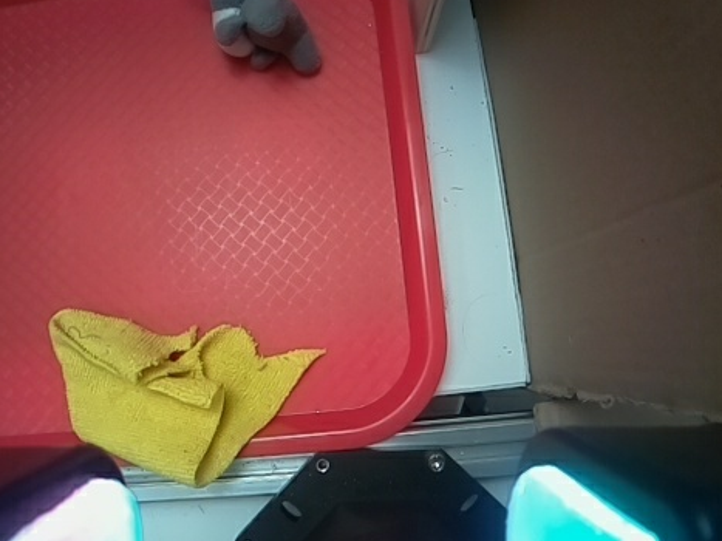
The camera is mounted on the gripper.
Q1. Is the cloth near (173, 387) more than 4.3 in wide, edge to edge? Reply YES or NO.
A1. NO.

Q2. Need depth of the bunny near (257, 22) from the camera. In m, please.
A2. Somewhere near 0.278 m.

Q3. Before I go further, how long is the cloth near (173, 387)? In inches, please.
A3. Roughly 5.2 in.

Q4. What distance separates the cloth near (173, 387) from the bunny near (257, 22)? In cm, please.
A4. That's roughly 21.1 cm.

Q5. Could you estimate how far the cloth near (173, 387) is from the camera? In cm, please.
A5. I'd estimate 29.4 cm.

